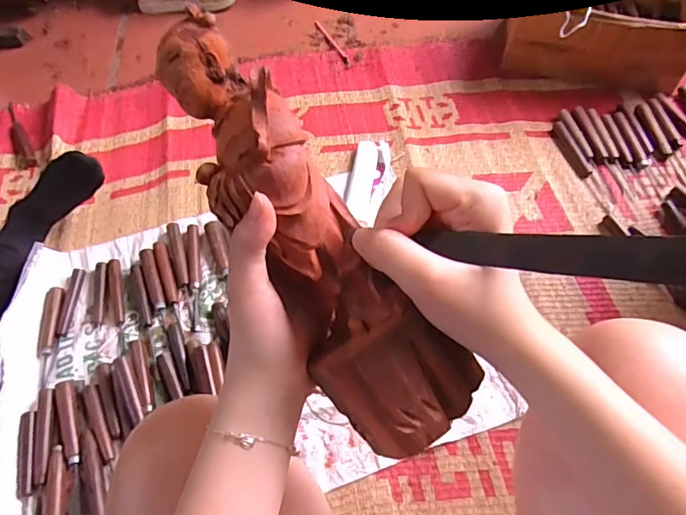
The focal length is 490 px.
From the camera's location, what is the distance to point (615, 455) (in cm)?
24.1

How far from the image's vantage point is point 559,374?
239 millimetres

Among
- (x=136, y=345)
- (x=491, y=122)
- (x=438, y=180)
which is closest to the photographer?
(x=438, y=180)

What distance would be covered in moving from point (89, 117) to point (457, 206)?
96.4 centimetres

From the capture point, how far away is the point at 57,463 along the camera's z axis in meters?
0.621

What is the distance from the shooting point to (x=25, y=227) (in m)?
0.766

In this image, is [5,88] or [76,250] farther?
[5,88]

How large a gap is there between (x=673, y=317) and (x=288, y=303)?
2.077 ft

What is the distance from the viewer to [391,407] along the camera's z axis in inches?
10.05

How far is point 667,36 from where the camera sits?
2.644ft

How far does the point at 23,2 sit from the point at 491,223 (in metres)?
1.352

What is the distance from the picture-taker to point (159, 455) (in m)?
0.311

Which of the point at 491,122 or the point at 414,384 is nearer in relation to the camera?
the point at 414,384

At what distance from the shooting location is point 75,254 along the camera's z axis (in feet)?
2.606

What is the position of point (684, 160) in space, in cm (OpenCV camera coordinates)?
(57.6, -16.3, 82.5)

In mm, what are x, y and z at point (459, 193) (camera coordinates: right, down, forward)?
(56, -31, 234)

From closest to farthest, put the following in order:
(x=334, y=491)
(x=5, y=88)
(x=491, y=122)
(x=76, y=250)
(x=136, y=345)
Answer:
(x=334, y=491) → (x=136, y=345) → (x=76, y=250) → (x=491, y=122) → (x=5, y=88)

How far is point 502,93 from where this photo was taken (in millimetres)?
936

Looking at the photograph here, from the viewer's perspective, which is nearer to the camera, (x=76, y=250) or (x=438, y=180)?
(x=438, y=180)

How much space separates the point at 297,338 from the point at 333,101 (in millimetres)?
765

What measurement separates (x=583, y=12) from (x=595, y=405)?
785 mm

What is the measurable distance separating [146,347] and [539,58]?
2.769ft

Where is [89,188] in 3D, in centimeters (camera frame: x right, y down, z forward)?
(-39.8, -10.8, 76.7)
